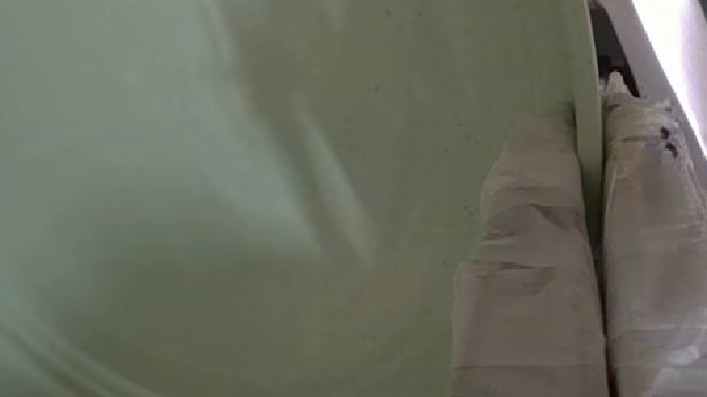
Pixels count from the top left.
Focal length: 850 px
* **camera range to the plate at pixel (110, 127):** 0.214 m
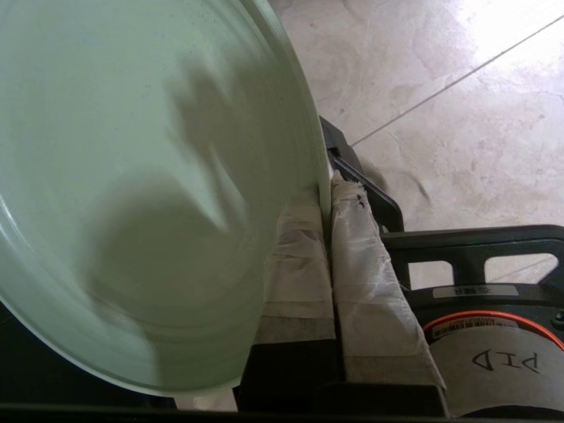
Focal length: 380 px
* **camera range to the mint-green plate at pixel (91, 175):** 0.192 m
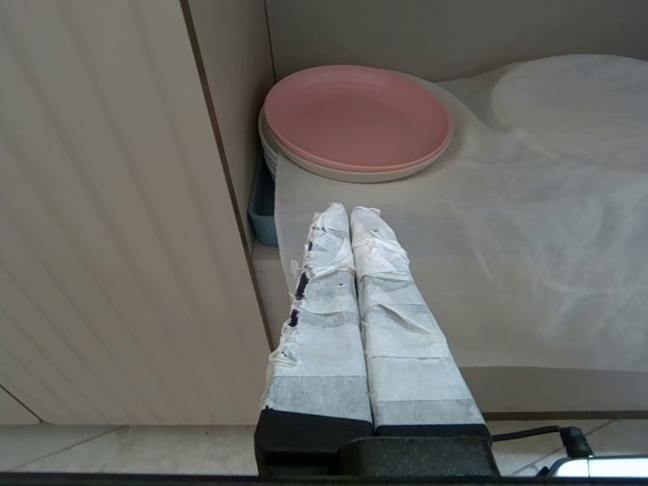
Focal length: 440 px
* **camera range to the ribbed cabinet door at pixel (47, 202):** 0.351 m
